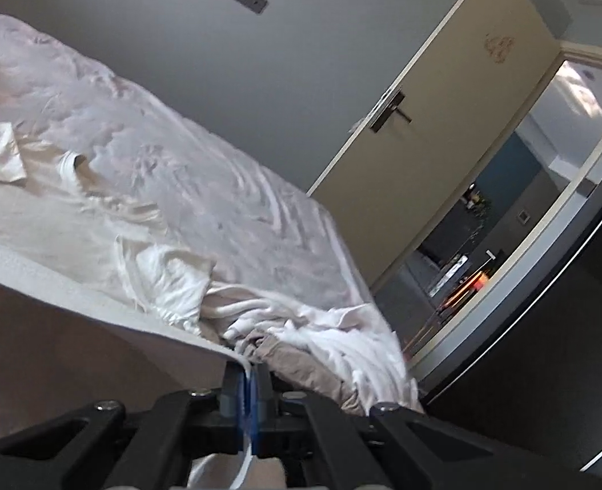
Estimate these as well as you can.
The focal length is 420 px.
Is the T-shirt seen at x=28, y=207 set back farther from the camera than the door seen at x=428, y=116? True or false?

false

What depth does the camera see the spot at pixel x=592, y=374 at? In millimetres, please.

Estimated at 1312 mm.

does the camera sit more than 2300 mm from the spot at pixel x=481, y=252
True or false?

true

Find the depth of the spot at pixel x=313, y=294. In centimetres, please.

It's about 91.2 cm away.

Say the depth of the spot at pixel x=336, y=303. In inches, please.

It's roughly 37.7 in from the lens.

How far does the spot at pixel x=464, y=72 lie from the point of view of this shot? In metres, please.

About 2.118 m.

